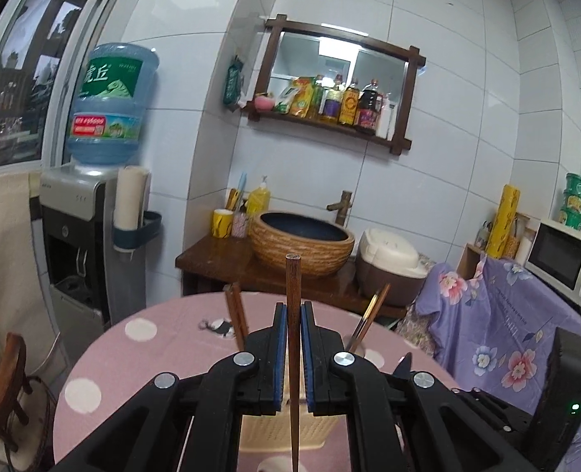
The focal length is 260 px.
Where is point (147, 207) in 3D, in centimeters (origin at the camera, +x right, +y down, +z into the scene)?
(-51.6, -10.7, 81.8)

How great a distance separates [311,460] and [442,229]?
122.6cm

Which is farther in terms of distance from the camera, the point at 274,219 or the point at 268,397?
the point at 274,219

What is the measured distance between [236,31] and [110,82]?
1.602ft

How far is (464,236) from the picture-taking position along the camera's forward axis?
3.782ft

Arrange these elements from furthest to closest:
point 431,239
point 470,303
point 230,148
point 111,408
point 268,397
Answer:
point 431,239 > point 230,148 > point 470,303 > point 111,408 > point 268,397

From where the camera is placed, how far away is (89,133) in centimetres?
51.9

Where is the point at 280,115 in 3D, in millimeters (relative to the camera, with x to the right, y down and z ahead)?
(-43, -510, 998)

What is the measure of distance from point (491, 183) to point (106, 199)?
1683mm

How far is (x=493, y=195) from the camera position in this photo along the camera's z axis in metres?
1.07

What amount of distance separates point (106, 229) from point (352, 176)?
1003mm

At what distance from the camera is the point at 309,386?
70 mm

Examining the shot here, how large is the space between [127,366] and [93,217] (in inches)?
16.51

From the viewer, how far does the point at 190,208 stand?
844 millimetres

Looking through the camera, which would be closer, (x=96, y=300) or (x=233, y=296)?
(x=233, y=296)

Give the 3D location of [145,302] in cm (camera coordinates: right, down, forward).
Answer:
(-60.8, 27.3, 92.5)

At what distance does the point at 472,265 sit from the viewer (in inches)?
43.06

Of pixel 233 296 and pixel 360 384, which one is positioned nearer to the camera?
pixel 360 384

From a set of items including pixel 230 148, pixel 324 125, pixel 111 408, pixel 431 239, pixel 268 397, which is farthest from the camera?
pixel 431 239

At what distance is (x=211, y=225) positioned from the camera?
1080 mm

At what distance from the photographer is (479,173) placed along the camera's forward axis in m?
1.05

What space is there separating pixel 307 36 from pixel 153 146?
34.28 inches

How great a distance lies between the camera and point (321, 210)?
118.6 cm
